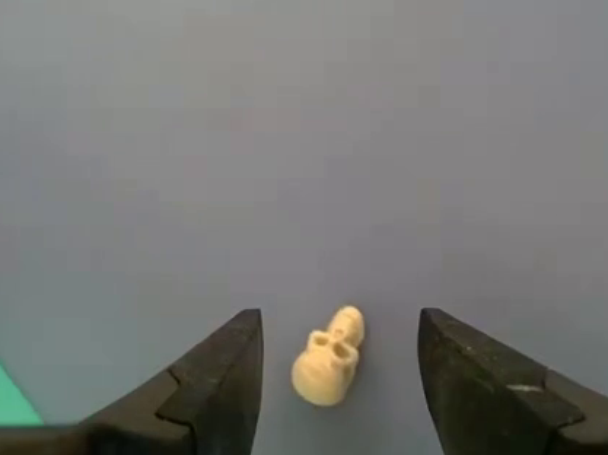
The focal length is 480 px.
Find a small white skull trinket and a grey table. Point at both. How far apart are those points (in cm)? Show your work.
Small white skull trinket: pixel (330, 360), depth ≈ 11.7 cm
Grey table: pixel (419, 137), depth ≈ 13.1 cm
Gap across the image ≈ 6.4 cm
Depth gap = 13.1 − 11.7 = 1.4 cm
Straight-line distance = √(gap across the image² + depth gap²) = √(6.4² + 1.4²) = 6.6 cm
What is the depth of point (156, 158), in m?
0.16
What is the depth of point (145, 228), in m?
0.16
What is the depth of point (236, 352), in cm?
7.8
